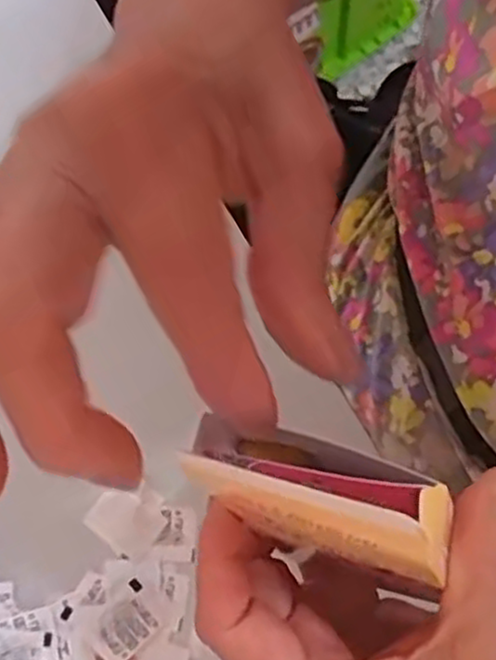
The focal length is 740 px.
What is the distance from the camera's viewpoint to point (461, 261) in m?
0.273

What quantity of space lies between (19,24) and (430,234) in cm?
26.0

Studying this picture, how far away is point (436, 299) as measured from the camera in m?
0.280

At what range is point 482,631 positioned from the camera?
0.649 ft

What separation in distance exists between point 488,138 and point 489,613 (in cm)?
14.9

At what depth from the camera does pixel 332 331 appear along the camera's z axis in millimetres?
185

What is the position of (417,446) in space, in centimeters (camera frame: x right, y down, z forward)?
(7.0, 4.9, 30.3)

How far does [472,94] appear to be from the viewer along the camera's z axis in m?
0.244

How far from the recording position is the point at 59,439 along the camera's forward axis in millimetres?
151

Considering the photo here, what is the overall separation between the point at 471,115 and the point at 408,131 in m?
0.052

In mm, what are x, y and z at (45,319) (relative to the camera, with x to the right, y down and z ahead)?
(-40, -2, 147)

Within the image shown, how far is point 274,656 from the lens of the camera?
0.209 meters

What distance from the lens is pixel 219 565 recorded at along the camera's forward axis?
8.40 inches

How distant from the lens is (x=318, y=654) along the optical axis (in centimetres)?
21.5

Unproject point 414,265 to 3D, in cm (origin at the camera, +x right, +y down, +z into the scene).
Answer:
(6.4, -2.4, 28.5)
